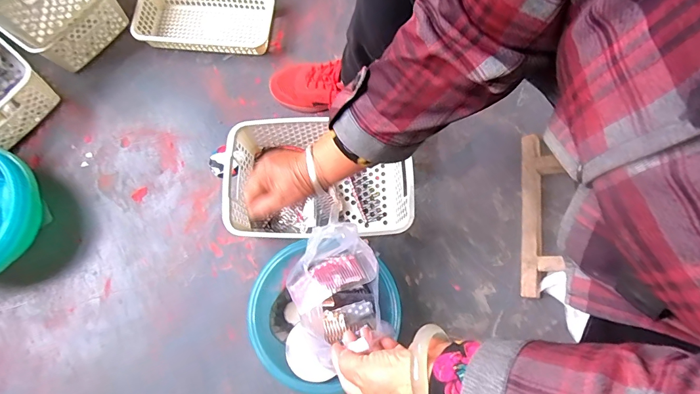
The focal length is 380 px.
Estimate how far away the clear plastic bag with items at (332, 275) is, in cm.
52.2
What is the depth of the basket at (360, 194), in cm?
64.7
